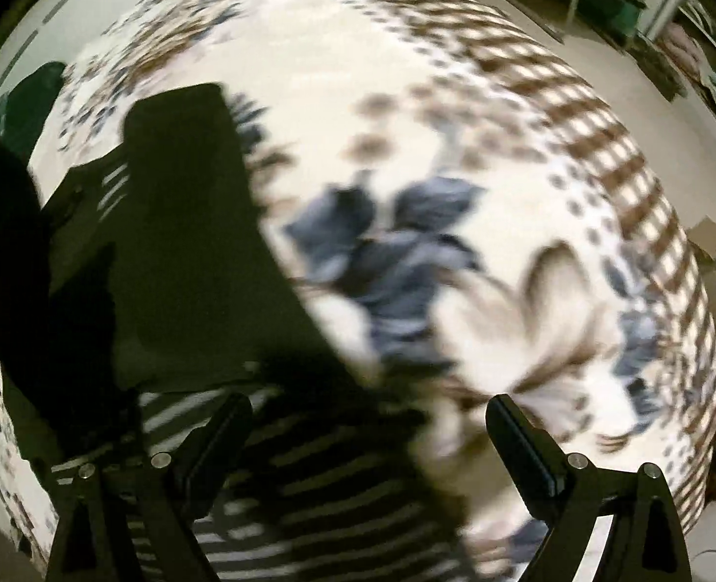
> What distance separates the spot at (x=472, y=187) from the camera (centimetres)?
15.8 cm
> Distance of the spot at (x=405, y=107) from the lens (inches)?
6.8 in
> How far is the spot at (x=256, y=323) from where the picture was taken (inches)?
6.2 in
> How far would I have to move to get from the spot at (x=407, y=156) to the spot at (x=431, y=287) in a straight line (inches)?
3.1 in
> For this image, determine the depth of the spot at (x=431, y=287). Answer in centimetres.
15.2 cm
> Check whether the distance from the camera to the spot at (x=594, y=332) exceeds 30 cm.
nope
